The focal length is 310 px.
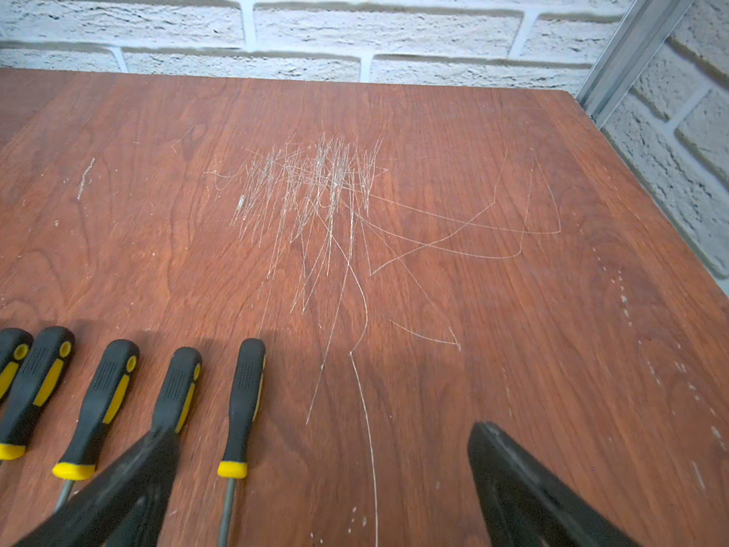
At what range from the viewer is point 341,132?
30.2 centimetres

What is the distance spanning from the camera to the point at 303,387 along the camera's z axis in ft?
0.54

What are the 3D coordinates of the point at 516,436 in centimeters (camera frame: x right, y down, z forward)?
(7.6, 7.8, 17.1)

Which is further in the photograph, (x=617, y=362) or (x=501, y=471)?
(x=617, y=362)

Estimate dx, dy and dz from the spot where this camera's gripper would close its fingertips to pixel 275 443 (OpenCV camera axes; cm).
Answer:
(-3.3, 3.0, 5.4)

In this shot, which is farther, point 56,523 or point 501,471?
point 501,471

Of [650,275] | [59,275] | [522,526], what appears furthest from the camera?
[650,275]

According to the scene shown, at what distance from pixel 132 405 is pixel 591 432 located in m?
0.24

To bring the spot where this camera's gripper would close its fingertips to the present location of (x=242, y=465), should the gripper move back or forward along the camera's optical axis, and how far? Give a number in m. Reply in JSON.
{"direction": "forward", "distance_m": 0.037}

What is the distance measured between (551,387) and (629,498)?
0.05 meters

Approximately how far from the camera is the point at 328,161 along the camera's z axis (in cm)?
27.4

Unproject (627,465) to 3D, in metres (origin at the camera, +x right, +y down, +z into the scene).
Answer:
(0.128, 0.088, 0.172)

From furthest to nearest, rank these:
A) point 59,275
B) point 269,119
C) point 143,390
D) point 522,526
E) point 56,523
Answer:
point 269,119, point 59,275, point 143,390, point 522,526, point 56,523

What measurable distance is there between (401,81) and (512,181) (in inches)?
7.54

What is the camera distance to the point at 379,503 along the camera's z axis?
0.14 metres

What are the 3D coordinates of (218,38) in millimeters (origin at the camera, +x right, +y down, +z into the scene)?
(-166, -248, 324)

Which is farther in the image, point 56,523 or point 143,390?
point 143,390

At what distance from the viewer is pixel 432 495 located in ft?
0.49

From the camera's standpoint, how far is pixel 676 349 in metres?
0.21

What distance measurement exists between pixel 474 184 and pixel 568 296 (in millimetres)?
109

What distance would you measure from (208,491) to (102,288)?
0.450 feet

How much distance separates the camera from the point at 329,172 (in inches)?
10.45

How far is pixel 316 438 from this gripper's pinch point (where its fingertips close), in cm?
6.6

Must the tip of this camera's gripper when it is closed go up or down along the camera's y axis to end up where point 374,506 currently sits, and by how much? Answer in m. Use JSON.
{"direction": "down", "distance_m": 0.050}

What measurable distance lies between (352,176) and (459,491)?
21.5 centimetres

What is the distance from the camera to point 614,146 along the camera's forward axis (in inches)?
15.77

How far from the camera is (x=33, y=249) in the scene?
187 mm
